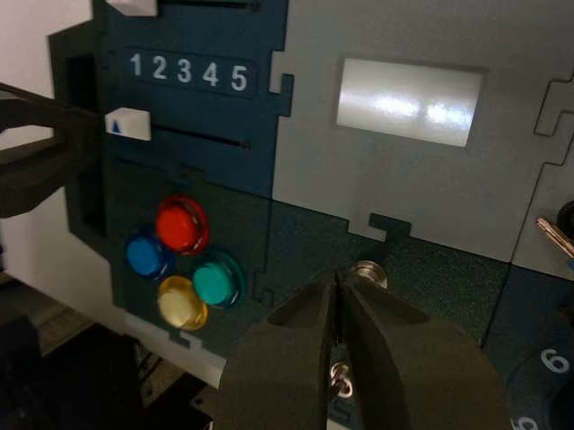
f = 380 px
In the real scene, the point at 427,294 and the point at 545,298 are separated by 4.1 cm, point to point.
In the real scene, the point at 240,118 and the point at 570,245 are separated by 13.2 cm, point to point.
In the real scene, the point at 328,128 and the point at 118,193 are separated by 13.1 cm, point to point.
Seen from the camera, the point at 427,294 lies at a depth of 14.7 cm.
